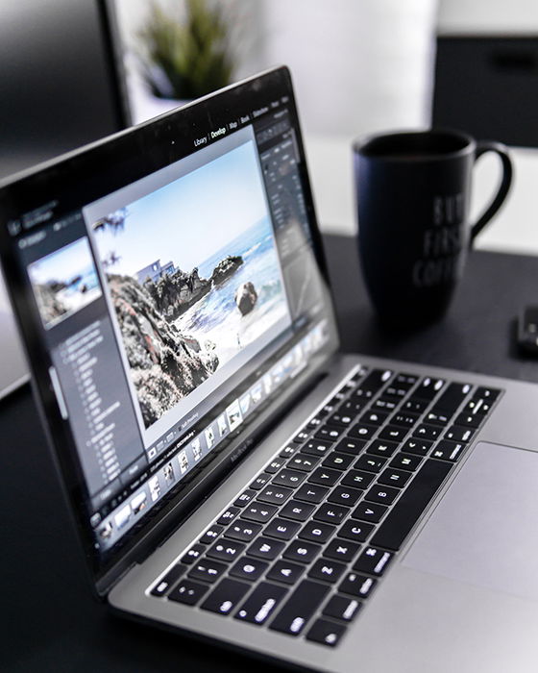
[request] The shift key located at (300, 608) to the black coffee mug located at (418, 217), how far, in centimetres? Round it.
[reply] 32 centimetres
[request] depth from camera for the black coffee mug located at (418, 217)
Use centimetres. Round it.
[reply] 80 centimetres
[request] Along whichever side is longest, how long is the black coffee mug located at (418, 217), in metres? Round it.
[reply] 0.13 metres
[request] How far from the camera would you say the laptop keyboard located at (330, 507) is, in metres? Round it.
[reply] 0.64 metres
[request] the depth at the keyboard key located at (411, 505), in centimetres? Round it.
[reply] 64 centimetres
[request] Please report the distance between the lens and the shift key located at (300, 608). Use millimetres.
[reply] 574 millimetres
